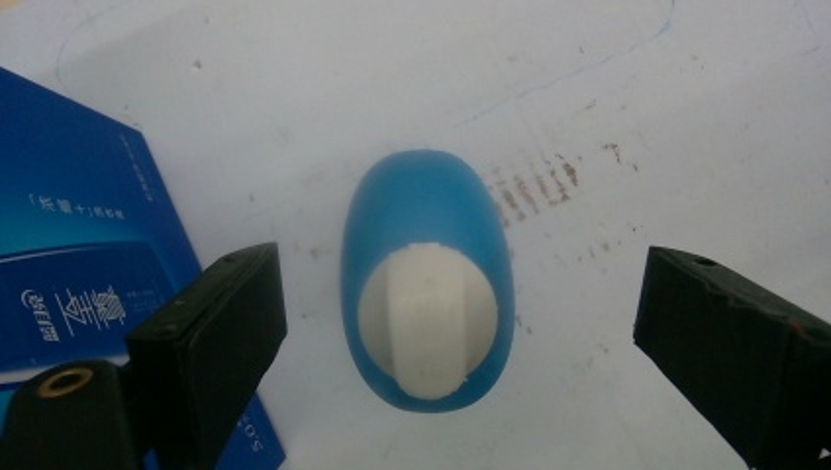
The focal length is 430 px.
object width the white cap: 0.032 meters.
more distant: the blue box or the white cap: The blue box.
